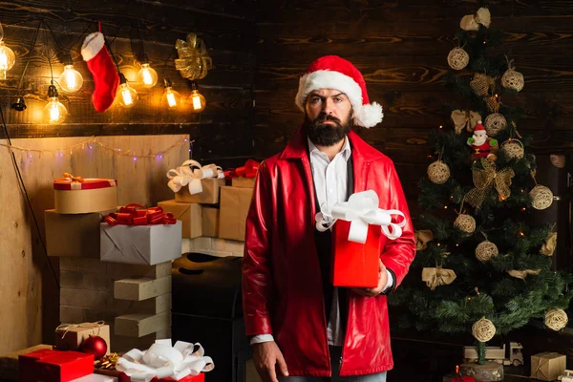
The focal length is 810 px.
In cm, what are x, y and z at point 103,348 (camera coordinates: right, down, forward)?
(-62, 53, 274)

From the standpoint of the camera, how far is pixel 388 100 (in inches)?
197

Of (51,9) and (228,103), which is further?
(228,103)

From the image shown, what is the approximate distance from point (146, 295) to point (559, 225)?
2.26 metres

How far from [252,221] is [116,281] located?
110 centimetres

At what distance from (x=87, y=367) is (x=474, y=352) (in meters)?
2.21

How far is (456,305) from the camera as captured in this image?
3.93 metres

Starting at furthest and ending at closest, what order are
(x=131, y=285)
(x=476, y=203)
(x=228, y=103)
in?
(x=228, y=103) > (x=476, y=203) > (x=131, y=285)

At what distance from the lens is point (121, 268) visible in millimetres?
3451

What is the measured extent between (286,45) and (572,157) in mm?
1955

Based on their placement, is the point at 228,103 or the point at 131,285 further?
the point at 228,103

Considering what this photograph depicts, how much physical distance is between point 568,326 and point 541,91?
134 centimetres

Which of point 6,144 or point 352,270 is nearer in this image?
point 352,270

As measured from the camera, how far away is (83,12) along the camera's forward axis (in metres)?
3.83

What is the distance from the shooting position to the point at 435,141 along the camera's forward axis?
4234mm

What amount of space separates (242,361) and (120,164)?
4.08 ft

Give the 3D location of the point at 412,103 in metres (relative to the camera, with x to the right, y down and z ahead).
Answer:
(0.77, -0.53, 4.96)

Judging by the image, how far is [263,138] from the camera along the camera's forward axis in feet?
17.8

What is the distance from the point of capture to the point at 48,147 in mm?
3641

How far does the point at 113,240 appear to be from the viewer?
335 cm

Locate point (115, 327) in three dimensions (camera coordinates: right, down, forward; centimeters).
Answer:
(-71, 56, 338)

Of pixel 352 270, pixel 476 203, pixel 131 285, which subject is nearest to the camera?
pixel 352 270

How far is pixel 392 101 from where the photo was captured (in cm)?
500
